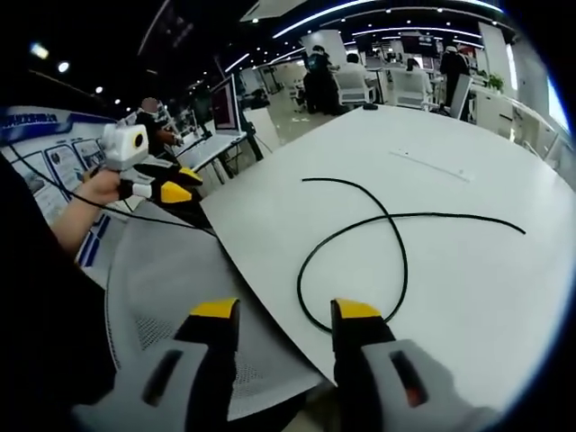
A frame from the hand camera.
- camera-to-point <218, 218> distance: 58 cm.
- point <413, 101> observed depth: 153 cm.
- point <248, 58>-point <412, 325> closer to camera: Point <412, 325>.
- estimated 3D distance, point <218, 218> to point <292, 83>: 433 cm.
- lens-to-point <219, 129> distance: 81 cm.
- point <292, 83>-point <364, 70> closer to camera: Point <364, 70>.
